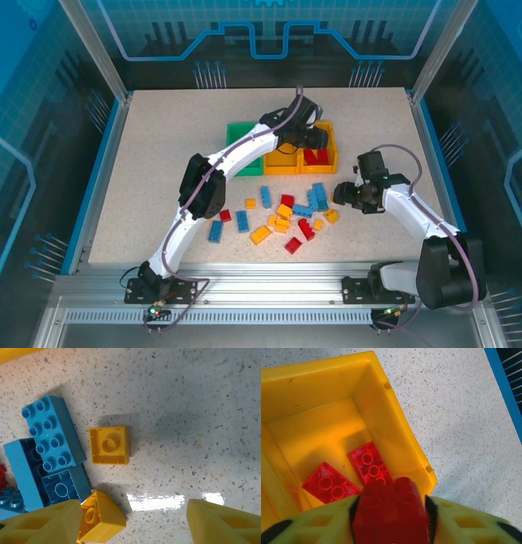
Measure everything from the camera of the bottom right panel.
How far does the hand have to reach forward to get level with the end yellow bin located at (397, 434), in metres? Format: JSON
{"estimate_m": 0.082}
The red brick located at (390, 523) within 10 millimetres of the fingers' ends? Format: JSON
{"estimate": false}
